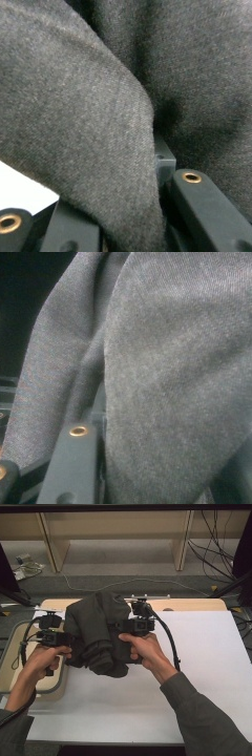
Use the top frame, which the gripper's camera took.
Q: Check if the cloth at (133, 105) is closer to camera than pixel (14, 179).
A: yep
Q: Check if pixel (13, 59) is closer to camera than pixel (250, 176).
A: yep
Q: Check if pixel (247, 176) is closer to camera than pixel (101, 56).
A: nope
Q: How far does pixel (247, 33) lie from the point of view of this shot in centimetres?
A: approximately 8.4 cm
